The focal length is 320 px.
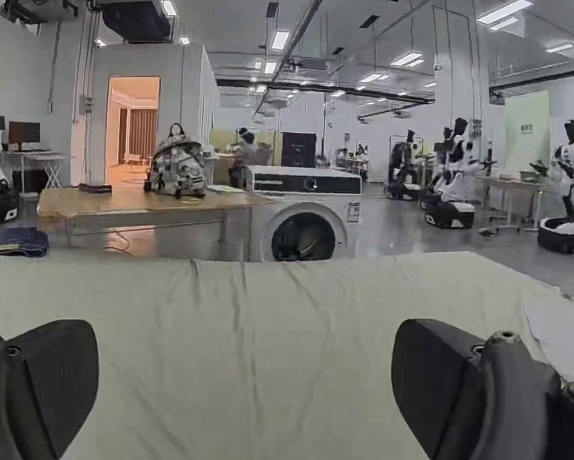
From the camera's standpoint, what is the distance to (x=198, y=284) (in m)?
0.907

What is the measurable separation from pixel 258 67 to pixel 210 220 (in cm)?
757.1

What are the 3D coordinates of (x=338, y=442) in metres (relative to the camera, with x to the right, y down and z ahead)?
(0.086, 0.319, 0.422)

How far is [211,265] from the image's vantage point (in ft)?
3.523

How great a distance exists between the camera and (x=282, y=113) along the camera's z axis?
312.87 inches

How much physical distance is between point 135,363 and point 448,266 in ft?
3.586

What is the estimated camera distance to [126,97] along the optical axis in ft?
19.413

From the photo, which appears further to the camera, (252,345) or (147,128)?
(147,128)

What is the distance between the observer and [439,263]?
119.7 centimetres

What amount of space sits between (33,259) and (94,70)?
251.03 inches

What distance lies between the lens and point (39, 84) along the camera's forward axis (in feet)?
14.348

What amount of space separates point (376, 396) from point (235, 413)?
24.1cm

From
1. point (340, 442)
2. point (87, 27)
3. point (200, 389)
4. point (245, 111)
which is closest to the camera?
point (340, 442)

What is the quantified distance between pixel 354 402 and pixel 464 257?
0.997 meters

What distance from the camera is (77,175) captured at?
17.340ft

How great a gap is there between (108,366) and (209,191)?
1.154 meters

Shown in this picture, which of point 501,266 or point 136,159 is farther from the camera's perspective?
point 136,159

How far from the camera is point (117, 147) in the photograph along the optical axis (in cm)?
617.2

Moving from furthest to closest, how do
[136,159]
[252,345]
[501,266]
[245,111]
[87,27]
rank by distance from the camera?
[245,111] → [136,159] → [87,27] → [501,266] → [252,345]

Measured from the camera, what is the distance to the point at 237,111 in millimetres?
7851

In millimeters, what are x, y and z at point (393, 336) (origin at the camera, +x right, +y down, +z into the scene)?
(247, 249, 709)

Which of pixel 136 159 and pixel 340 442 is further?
pixel 136 159

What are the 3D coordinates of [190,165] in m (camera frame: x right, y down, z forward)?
(-0.432, -0.284, 1.378)
